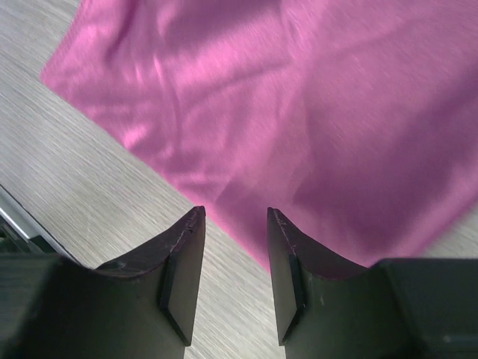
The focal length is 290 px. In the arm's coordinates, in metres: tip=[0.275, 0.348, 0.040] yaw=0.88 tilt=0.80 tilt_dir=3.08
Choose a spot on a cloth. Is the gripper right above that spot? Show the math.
Cloth: pixel (329, 112)
Spot straight below the gripper: (255, 201)
Offset right in the picture ≈ 0.038 m
Offset up in the picture ≈ 0.051 m
Picture right, in the arm's axes = (cos(yaw), sin(yaw)) = (cos(0.88), sin(0.88)) = (0.637, 0.771)
Picture up, in the arm's axes = (-sin(yaw), cos(yaw)) = (-0.771, 0.637)
Move = offset right × picture right + offset up × picture up = 0.038 × (0.637, 0.771) + 0.051 × (-0.771, 0.637) = (-0.015, 0.062) m
Goal = tip + move = (0.275, 0.348) + (-0.015, 0.062) = (0.260, 0.410) m
Distance to move = √((-0.015)² + 0.062²) = 0.064 m
Lined up (within 0.02 m)? 0.064 ≥ 0.02, so no
